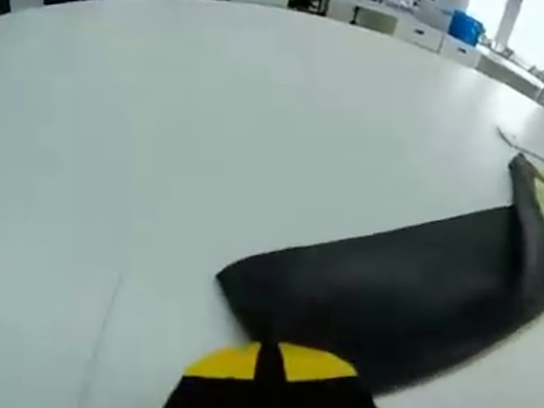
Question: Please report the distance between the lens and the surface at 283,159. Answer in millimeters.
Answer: 240 mm.

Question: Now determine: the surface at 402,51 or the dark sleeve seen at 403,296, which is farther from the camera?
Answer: The surface at 402,51.

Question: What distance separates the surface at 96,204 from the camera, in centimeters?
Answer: 17.6 cm.

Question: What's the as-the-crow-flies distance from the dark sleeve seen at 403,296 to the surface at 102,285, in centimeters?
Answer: 15.7 cm.

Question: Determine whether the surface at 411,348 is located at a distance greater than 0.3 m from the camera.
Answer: Nope.

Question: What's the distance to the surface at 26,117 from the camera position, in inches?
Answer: 9.3 in.

